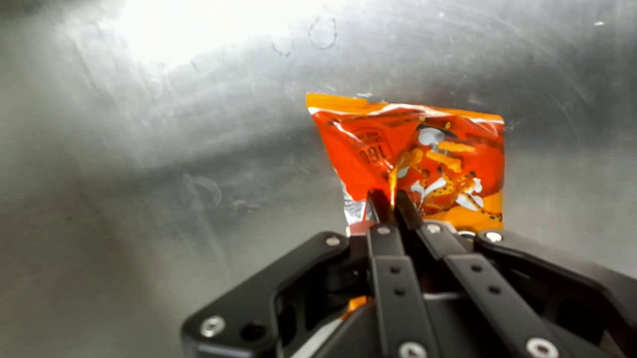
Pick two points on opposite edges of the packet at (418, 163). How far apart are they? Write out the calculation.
True span ≈ 8.2 cm
Edges: (330, 158), (503, 169)
Apparent span = √((503 − 330)² + (169 − 158)²) = 173 px
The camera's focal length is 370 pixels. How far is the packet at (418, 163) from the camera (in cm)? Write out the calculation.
Depth = focal length × true span / apparent span = 370 × 8.2 / 173 = 17.5 cm
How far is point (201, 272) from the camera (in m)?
0.25
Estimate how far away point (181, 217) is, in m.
0.24
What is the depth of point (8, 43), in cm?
17.4
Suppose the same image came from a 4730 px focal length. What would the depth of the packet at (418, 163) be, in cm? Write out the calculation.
Depth = focal length × true span / apparent span = 4730 × 8.2 / 173 = 224.2 cm
